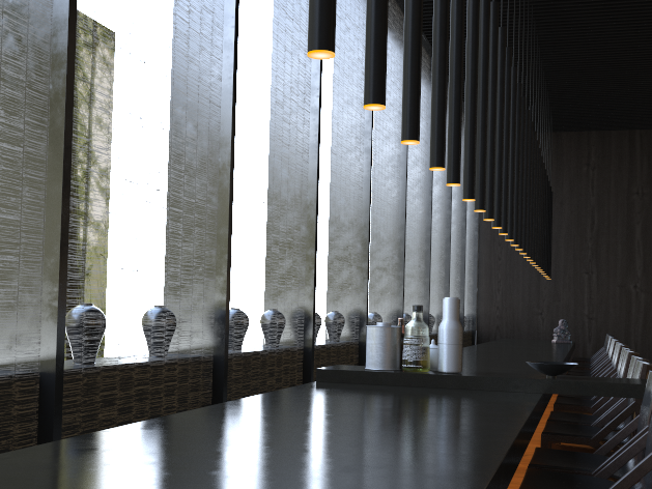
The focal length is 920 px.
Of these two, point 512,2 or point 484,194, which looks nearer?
point 484,194

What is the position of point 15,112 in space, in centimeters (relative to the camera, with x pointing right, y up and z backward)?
(-108, 46, -319)

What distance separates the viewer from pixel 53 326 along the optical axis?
3.08m

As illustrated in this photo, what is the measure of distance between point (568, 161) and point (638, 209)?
1.29m

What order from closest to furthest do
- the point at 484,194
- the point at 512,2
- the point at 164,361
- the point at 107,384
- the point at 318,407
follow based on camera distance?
the point at 318,407 < the point at 107,384 < the point at 164,361 < the point at 484,194 < the point at 512,2

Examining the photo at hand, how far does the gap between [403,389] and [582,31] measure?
655cm

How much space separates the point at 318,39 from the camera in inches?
77.7

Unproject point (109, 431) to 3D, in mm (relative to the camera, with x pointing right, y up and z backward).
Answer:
(-558, -482, -2337)

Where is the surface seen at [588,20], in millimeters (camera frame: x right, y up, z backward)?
(2562, 2188, -9116)

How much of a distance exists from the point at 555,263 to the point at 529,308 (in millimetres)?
800

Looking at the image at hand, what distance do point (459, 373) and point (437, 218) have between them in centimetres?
711

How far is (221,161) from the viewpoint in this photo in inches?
181

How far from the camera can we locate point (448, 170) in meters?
3.92

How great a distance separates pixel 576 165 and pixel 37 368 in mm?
12417

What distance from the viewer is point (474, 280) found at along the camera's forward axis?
14.6m

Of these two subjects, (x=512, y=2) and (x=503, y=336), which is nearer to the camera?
(x=512, y=2)

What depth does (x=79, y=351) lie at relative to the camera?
3521 mm

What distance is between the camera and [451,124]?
12.9ft

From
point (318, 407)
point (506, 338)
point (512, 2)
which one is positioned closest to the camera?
point (318, 407)

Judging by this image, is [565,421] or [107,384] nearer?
[107,384]

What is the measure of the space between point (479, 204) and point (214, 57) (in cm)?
156

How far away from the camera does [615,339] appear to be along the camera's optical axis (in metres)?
9.75

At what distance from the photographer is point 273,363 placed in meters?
5.39
